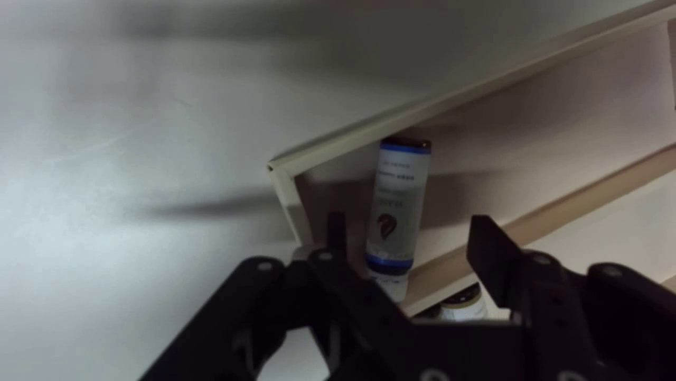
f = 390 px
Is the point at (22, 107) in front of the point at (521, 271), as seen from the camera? no
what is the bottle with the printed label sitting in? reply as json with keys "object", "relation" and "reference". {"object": "bottle with printed label", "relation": "in", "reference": "wooden tray"}
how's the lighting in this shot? dim, with soft shadows
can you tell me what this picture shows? a black gripper is over a light wooden tray with compartments on a pale grey surface, with a small blue-banded bottle lying in one compartment and part of another bottle showing near the gripper.
